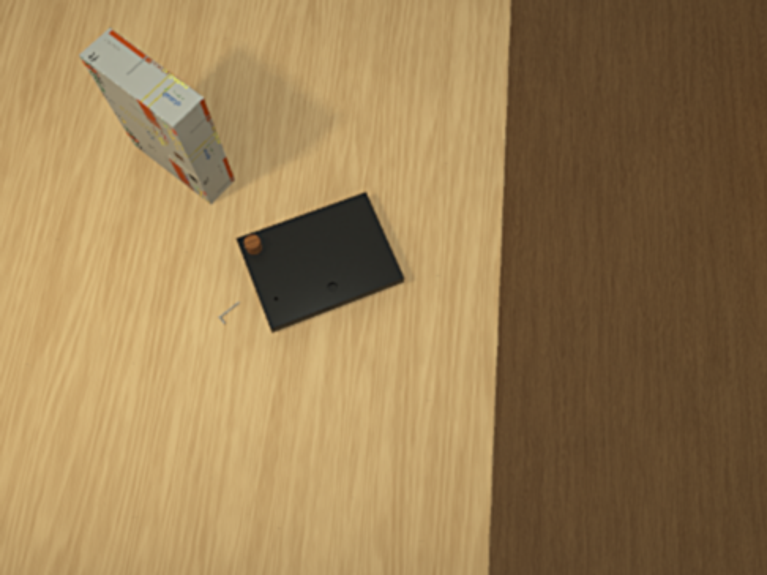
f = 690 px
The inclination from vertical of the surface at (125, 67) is 90 deg.
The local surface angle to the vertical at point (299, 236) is 90 deg.
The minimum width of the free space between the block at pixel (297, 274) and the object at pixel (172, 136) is 7.2 cm.
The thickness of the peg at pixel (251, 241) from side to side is 2.1 cm.
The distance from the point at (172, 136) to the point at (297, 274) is 23.9 cm.
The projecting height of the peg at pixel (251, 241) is 2.1 cm.
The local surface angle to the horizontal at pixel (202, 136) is 90 deg.
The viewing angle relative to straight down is 19 deg.
